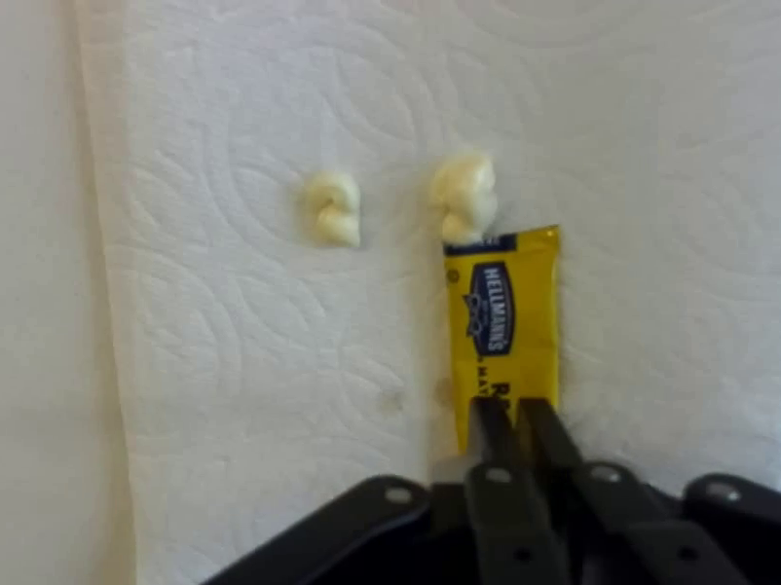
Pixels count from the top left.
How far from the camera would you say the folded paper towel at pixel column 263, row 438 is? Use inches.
~7.9 in
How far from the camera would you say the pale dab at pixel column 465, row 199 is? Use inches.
~6.8 in
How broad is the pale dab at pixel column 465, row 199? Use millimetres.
~16 mm
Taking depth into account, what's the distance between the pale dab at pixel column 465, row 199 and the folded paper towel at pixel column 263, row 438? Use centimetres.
~8.6 cm
